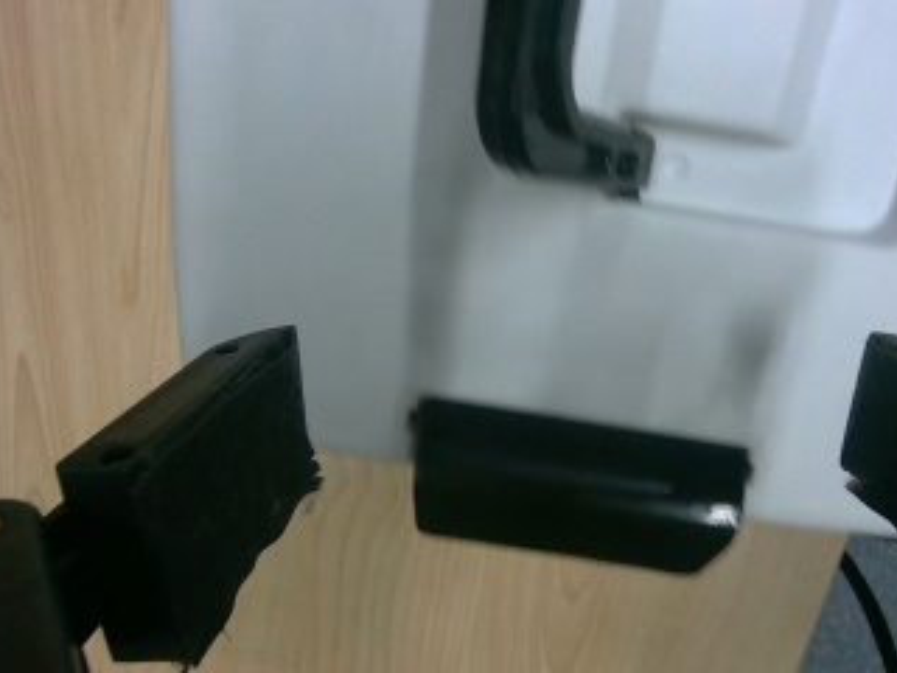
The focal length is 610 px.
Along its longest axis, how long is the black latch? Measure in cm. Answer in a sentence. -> The maximum extent of the black latch is roughly 6.8 centimeters.
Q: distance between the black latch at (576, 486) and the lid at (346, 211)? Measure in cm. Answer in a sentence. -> A string stretched from the black latch to the lid would measure 7.1 centimeters.
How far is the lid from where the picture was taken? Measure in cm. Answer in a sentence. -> Measured from the camera, the lid is 11.8 centimeters away.
